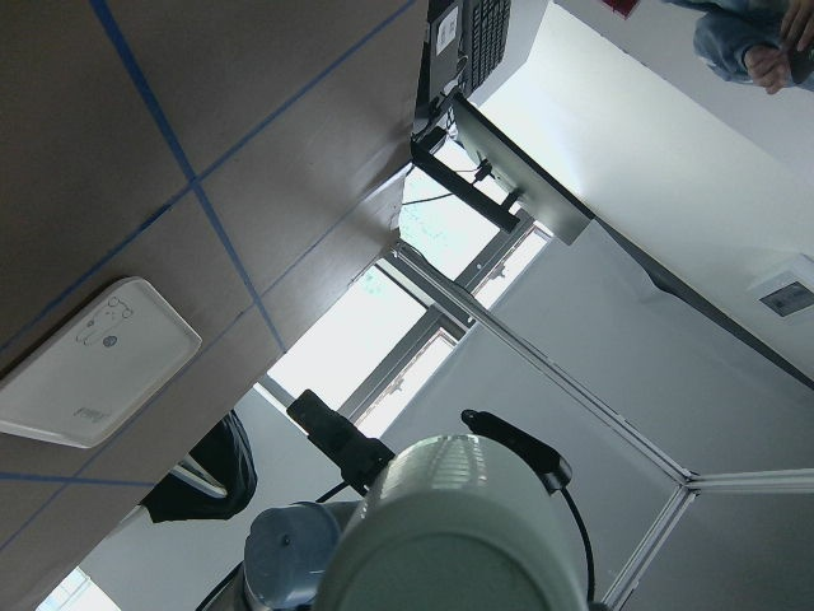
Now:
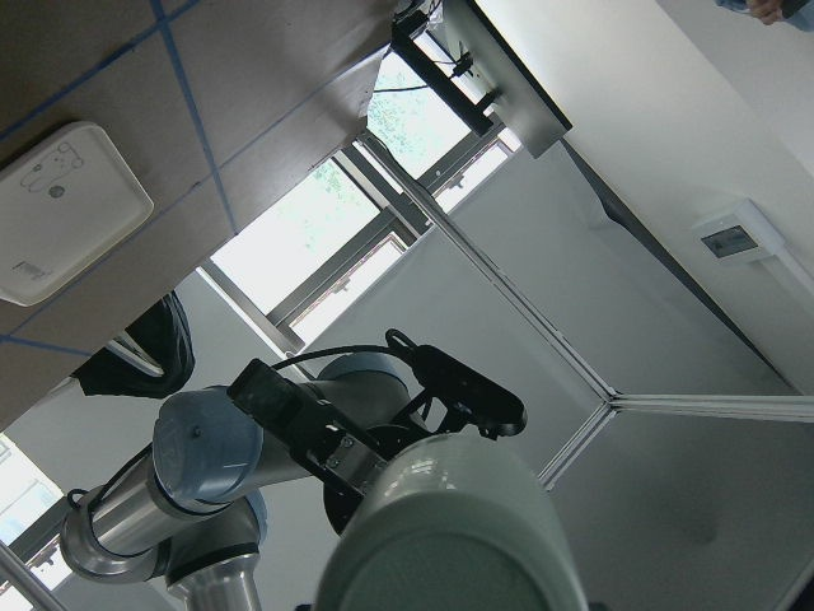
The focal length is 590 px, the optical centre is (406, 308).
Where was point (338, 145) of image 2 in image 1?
[375, 257]
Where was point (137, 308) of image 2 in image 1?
[197, 433]
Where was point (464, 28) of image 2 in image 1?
[478, 139]
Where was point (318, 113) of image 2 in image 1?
[350, 233]
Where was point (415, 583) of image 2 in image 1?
moved
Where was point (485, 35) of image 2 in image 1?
[497, 143]
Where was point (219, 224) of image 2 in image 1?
[267, 346]
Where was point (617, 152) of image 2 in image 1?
[656, 224]
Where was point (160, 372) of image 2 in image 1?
[224, 492]
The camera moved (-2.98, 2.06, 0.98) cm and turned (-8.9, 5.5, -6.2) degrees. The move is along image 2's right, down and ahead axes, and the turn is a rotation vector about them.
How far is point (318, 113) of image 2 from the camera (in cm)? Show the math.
In image 1: (350, 233)
Lens distortion: small
Corrected for the turn = (350, 233) rotated by (8.9, -5.5, 6.2) degrees = (303, 126)
Disparity in x = 303 - 318 = -15 px
Pixels from centre = 303 - 406 = -103 px
Depth = (focal length · move right - pixels from centre · move ahead) / disparity = (590 · (-2.98) - (-103) · 0.98) / (-15) = (-1758.2 - (-100.94)) / (-15) = -1657.26 / (-15) = 110.5 cm
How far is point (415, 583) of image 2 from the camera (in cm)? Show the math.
In image 1: it moved, so can't triangulate
Depth by eye ≈ 11.9 cm
